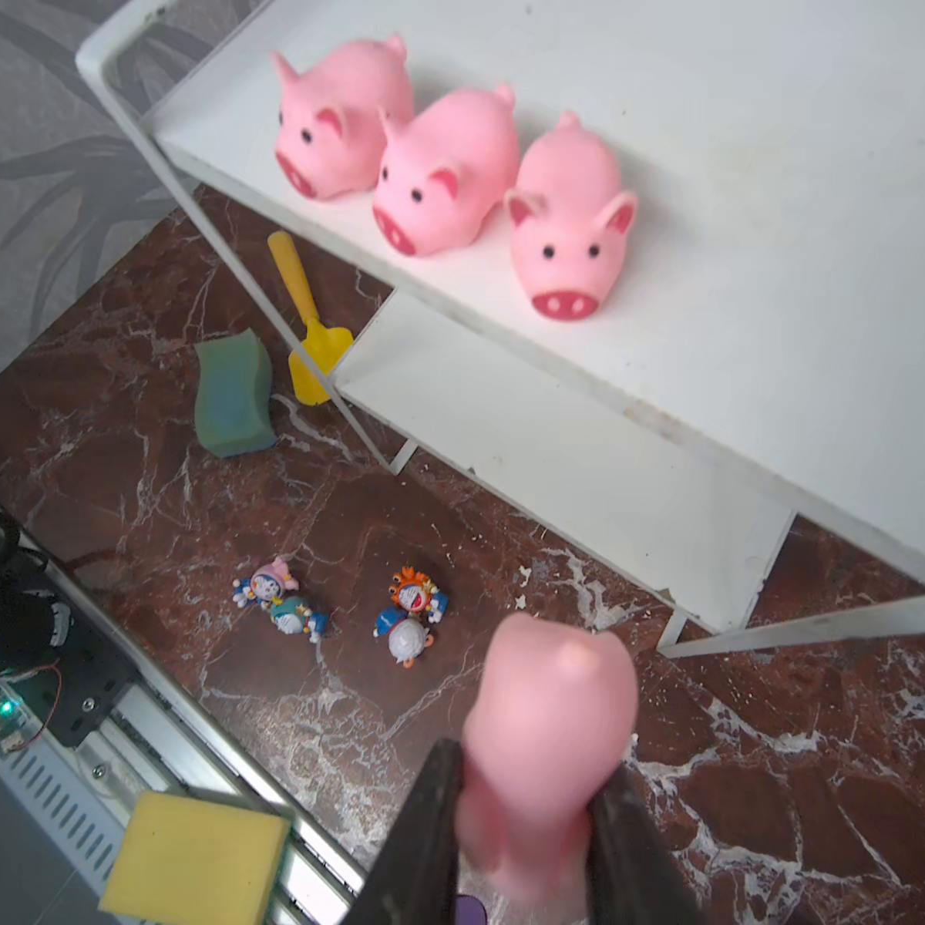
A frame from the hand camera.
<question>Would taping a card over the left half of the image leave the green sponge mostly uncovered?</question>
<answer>no</answer>
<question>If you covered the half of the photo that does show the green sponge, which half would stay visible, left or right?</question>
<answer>right</answer>
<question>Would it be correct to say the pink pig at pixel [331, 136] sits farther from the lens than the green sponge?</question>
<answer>no</answer>
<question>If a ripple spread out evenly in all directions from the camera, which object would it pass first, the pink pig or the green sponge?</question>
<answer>the pink pig</answer>
